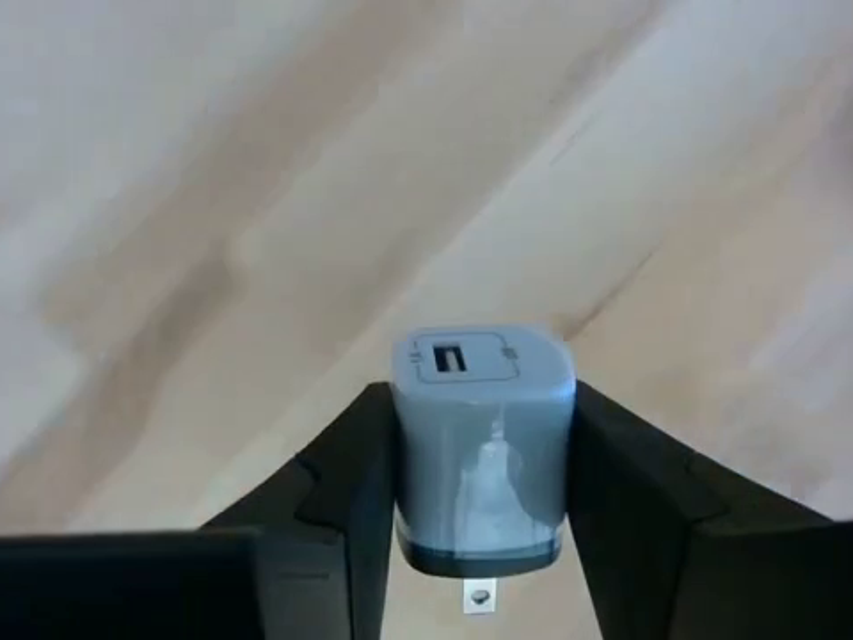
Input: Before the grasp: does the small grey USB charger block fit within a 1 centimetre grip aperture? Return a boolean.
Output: false
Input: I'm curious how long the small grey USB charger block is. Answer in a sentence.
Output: My estimate is 4 centimetres.
